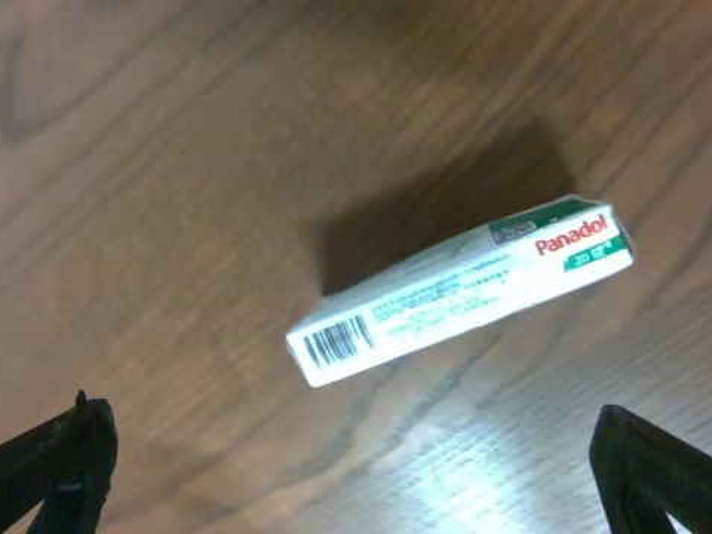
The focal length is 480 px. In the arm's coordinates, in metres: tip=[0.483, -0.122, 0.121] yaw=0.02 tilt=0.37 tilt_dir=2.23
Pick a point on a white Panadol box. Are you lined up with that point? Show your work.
White Panadol box: pixel (556, 246)
Spot straight below the gripper: (404, 333)
Gap right in the picture ~ 0.049 m
Gap up in the picture ~ 0.033 m
Picture right, in the arm's axes = (cos(yaw), sin(yaw)) = (cos(0.02), sin(0.02)) = (1.000, 0.020)
Picture up, in the arm's axes = (-sin(yaw), cos(yaw)) = (-0.020, 1.000)
Move = gap right * picture right + gap up * picture up = 0.049 * (1.000, 0.020) + 0.033 * (-0.020, 1.000) = (0.048, 0.034) m
Target = tip + move = (0.483, -0.122) + (0.048, 0.034) = (0.531, -0.088) m
Length of the move = sqrt(0.048**2 + 0.034**2) = 0.059 m
Lined up (within 0.02 m)? 0.059 >= 0.02, so no
